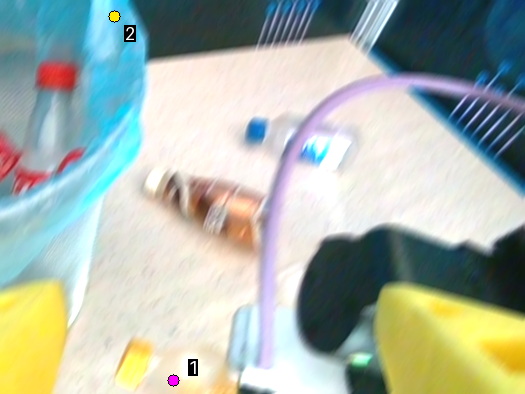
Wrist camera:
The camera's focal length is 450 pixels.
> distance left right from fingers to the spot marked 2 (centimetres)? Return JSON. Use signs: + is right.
{"right_cm": -7.1}
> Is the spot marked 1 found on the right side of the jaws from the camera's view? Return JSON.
{"answer": false}
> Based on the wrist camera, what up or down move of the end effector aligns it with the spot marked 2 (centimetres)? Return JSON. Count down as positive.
{"down_cm": -1.2}
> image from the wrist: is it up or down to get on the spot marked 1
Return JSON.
{"answer": "down"}
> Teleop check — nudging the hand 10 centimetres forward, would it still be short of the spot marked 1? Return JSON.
{"answer": true}
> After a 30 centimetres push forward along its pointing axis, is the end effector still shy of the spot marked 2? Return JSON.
{"answer": false}
